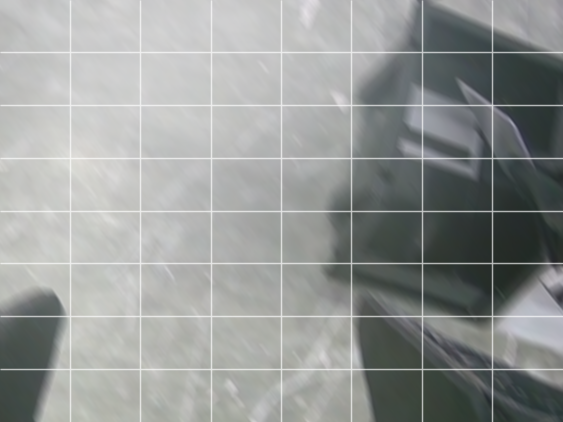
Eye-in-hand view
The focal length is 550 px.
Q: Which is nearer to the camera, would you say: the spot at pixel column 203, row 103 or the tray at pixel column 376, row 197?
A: The tray at pixel column 376, row 197.
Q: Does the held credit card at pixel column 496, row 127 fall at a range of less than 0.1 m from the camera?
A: Nope.
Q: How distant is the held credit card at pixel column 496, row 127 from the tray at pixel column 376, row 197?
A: Approx. 0.083 m.
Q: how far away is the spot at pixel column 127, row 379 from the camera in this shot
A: Approx. 0.326 m.
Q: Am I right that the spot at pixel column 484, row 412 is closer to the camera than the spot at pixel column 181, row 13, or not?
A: Yep.
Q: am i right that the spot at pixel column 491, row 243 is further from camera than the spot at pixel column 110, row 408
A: Yep.
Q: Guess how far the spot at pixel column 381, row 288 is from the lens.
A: Approx. 0.359 m.
